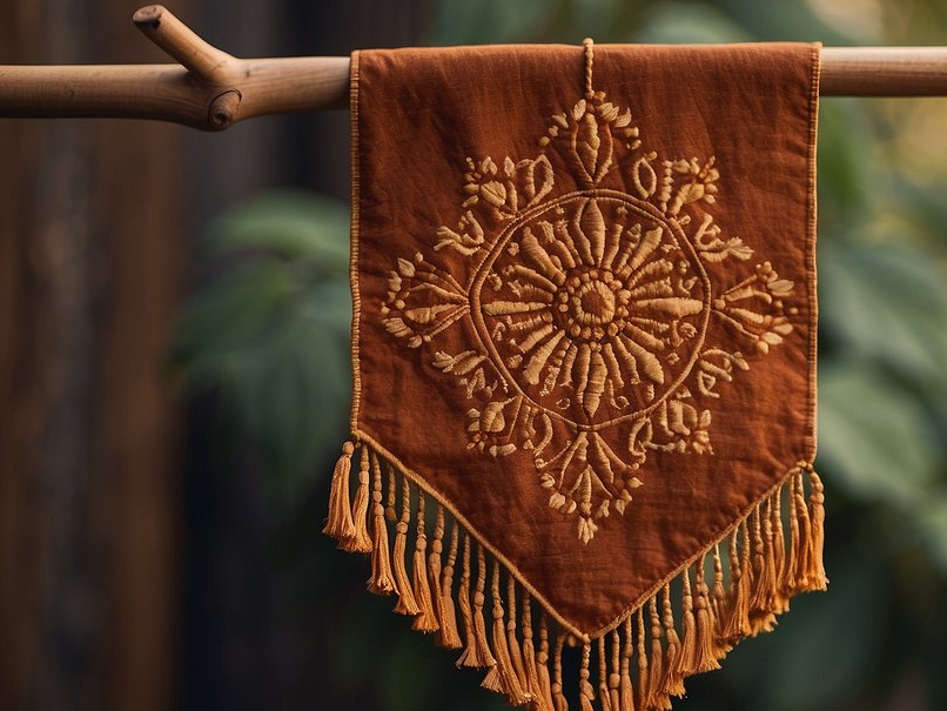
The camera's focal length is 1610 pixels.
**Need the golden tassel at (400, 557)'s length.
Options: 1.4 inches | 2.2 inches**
2.2 inches

